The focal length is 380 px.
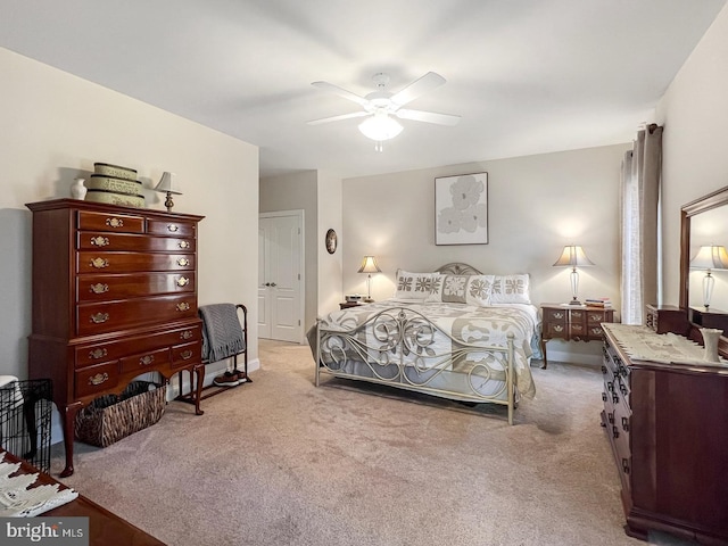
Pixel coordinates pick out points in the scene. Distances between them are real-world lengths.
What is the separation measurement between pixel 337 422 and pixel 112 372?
1.62 metres

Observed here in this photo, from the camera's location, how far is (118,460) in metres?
2.45

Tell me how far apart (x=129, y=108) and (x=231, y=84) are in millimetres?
977

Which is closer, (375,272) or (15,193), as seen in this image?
(15,193)

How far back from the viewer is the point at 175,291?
9.87 ft

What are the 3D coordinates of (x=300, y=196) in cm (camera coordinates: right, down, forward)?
(-96, -117, 579)

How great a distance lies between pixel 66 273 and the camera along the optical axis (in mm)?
2324

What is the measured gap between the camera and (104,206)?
8.12 feet

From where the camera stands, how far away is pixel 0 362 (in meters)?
2.46

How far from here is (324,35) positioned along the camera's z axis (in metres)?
2.30

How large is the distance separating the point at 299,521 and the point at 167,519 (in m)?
0.66

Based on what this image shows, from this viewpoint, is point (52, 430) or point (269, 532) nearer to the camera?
point (269, 532)

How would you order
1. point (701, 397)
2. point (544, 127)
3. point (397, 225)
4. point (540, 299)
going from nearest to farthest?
point (701, 397) < point (544, 127) < point (540, 299) < point (397, 225)

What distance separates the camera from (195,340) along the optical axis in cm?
312

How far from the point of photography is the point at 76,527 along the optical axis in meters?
1.05

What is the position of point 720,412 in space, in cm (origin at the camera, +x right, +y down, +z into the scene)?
(153, 60, 162)

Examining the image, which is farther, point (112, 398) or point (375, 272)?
point (375, 272)

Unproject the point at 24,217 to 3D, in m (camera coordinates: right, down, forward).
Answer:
(-2.29, -0.37, 2.55)

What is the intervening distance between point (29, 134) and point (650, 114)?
5052 millimetres

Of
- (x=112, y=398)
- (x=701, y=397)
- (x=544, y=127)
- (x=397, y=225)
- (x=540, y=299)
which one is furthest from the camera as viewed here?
(x=397, y=225)

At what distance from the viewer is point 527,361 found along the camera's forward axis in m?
3.04

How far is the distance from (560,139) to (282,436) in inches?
164

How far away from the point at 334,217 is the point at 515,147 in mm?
2837
